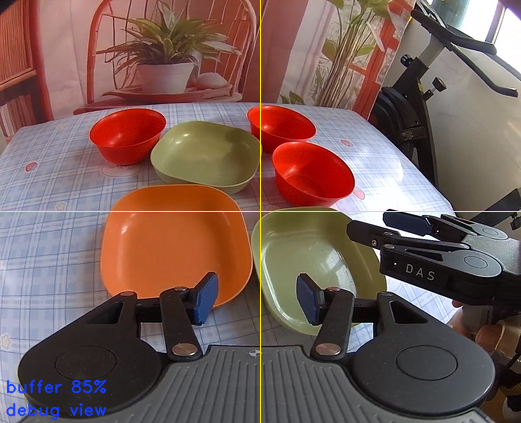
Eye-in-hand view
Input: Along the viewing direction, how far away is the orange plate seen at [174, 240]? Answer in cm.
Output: 25.5
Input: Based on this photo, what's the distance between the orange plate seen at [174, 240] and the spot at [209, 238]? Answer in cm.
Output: 3.9
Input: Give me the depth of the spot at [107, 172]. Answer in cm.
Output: 30.3
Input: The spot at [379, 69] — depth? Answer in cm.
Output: 64.3
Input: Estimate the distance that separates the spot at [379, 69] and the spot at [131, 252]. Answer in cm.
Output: 88.7
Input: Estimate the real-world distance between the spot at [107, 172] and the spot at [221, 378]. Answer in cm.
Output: 34.5
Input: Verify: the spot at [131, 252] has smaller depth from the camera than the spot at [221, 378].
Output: No
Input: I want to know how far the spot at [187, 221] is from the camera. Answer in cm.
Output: 27.1
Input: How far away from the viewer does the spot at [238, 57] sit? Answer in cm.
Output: 52.9
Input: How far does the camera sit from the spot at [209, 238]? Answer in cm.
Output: 26.4
